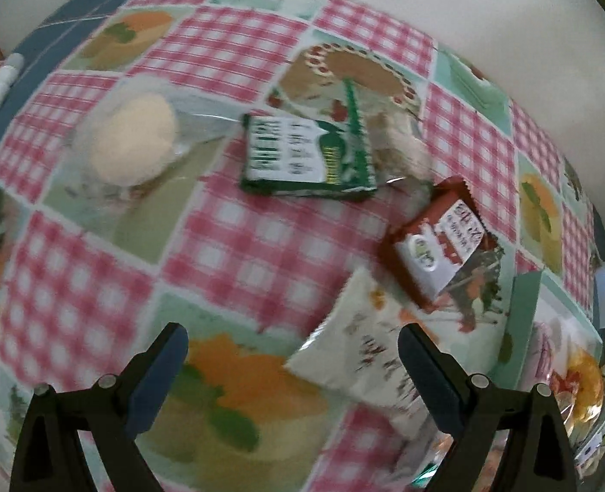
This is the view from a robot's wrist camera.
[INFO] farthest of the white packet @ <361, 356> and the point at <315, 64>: point at <315, 64>
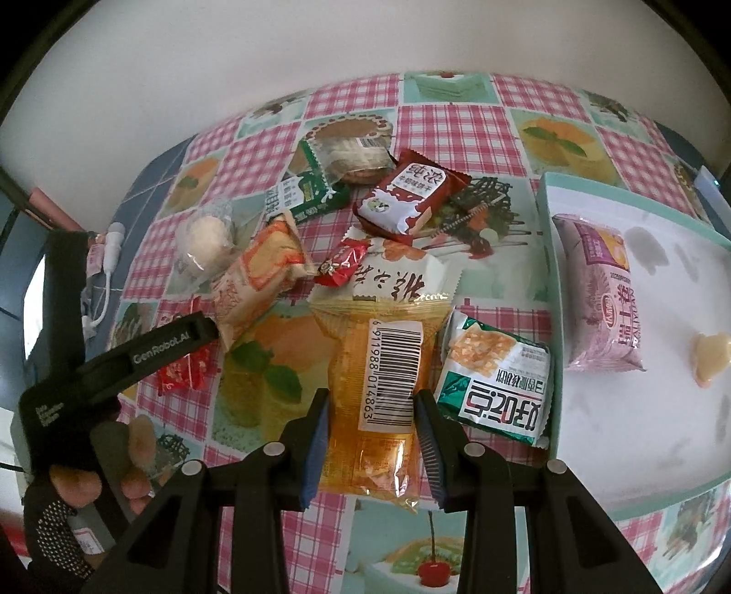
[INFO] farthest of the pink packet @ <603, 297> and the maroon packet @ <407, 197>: maroon packet
